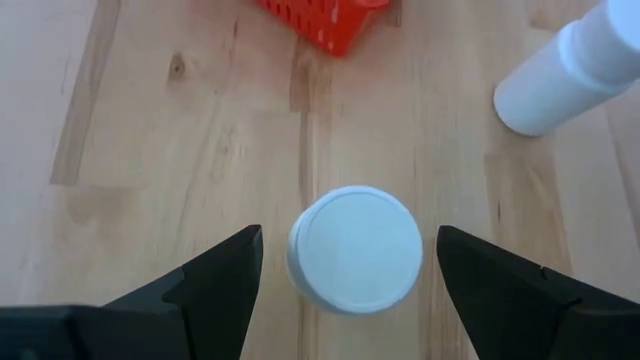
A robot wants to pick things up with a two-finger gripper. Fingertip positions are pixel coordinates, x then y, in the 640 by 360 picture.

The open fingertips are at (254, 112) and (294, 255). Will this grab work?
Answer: No

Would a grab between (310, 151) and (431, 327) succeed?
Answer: Yes

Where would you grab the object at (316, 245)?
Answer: [[318, 180], [367, 334]]

